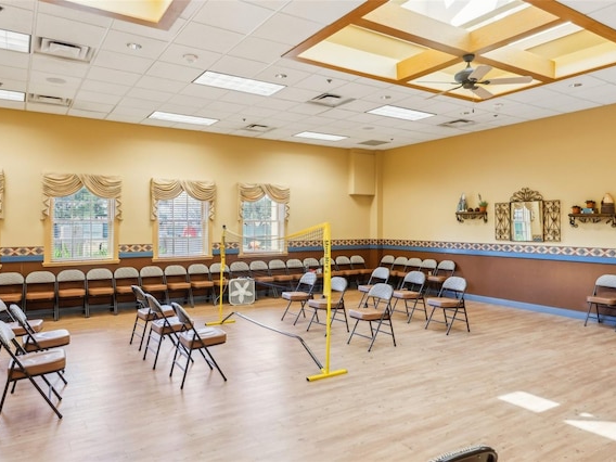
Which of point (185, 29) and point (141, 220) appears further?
point (141, 220)

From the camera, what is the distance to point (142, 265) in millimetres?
8968

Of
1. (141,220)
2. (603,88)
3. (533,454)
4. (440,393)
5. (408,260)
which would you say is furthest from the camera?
(408,260)

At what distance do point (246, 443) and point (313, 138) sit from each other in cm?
800

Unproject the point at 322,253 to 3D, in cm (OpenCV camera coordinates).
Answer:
(38, 57, 1137)

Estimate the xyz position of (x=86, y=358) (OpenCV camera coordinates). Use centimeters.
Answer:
(-275, 158, 546)

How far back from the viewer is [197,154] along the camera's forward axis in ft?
31.5

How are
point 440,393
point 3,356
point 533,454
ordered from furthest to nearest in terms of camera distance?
1. point 3,356
2. point 440,393
3. point 533,454

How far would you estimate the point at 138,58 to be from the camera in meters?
5.40

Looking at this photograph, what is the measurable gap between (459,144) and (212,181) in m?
5.65

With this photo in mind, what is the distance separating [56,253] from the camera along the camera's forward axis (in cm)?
828

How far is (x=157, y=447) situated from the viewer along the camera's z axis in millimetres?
3304

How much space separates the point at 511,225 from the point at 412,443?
265 inches

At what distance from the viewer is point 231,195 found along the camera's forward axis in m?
10.0

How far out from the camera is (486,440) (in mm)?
3447

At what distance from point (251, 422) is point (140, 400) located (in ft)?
3.92

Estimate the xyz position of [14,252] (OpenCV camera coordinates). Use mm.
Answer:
(-5221, 377, 7827)

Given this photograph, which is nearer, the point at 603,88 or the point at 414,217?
the point at 603,88

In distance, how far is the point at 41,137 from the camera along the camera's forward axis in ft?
26.3

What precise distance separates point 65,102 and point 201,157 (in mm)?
2928

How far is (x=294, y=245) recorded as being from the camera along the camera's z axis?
10905mm

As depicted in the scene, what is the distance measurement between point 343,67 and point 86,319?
19.9ft

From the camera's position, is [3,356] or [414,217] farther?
[414,217]
